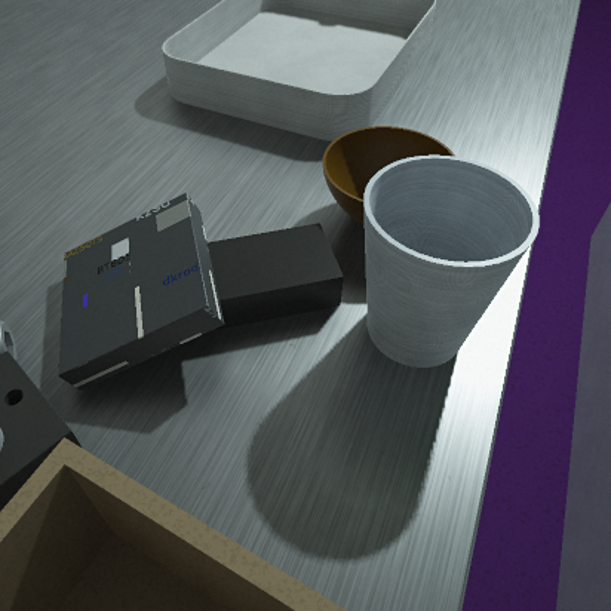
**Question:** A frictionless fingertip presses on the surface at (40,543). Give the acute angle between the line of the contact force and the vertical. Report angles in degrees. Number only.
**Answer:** 90

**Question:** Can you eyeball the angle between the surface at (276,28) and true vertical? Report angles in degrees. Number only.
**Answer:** 90

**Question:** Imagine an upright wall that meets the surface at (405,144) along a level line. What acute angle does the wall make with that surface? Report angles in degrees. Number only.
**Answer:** 19

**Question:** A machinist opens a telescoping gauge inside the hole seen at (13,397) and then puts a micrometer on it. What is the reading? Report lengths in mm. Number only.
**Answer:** 10

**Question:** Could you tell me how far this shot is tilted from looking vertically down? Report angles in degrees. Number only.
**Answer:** 39

